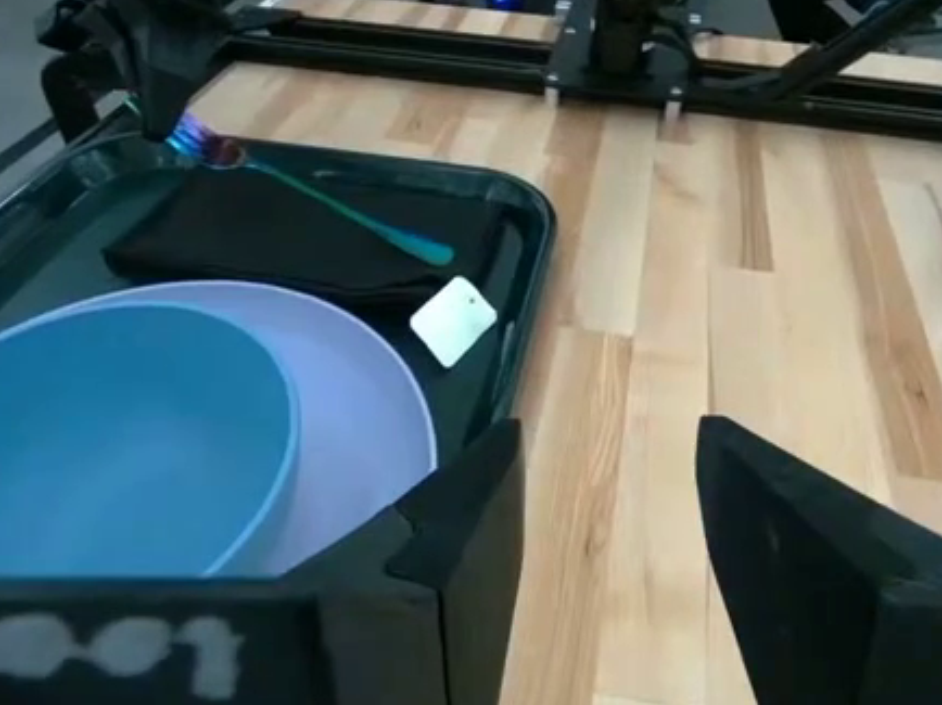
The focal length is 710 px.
Operator: In which direction and by how much should the end effector translate sideways to align with the blue bowl seen at (83, 454) (inches)? Leave out the unit. Count right as positive.
Robot: -8.4
Operator: how far ahead of the gripper tips is the blue bowl seen at (83, 454) along its axis
(in inches) Leave out the unit.
Robot: 6.6
Operator: How far above or below the gripper's pointing line does the blue bowl seen at (83, 454) sit in the in-hand camera (inches)? Leave out the unit. Positive means down.
Robot: 3.9
